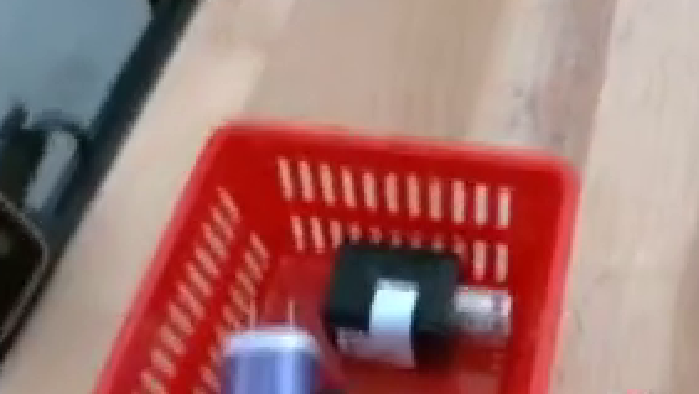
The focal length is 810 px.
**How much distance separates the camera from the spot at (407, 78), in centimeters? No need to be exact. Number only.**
32

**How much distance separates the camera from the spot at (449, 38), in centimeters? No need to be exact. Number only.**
32

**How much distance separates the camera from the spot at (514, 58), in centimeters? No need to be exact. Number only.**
31

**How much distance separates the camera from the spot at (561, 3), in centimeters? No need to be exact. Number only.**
33

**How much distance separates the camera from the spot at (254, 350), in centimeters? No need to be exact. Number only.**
24

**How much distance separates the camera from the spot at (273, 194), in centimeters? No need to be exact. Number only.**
25

